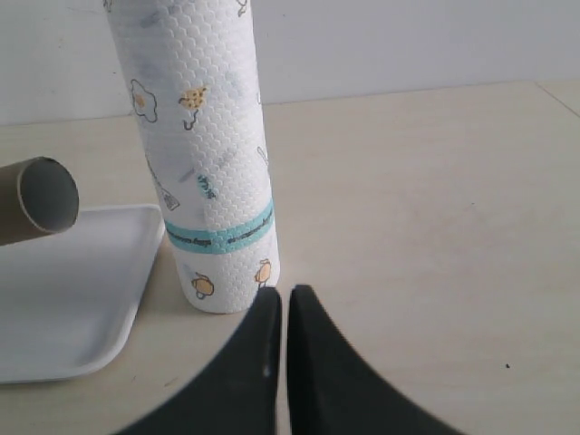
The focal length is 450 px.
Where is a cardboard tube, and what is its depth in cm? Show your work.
Position in the image: (39, 194)
Endpoints: (26, 160), (42, 236)
Apparent size = sqrt((42 - 26)^2 + (236 - 160)^2) = 78 px
True size: about 4.6 cm
Depth = focal length * true size / apparent size = 450 * 4.6 / 78 = 26.5 cm
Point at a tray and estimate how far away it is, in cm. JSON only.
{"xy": [73, 285], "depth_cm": 38.7}
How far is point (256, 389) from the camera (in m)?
0.071
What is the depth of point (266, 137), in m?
0.591
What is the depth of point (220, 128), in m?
0.265
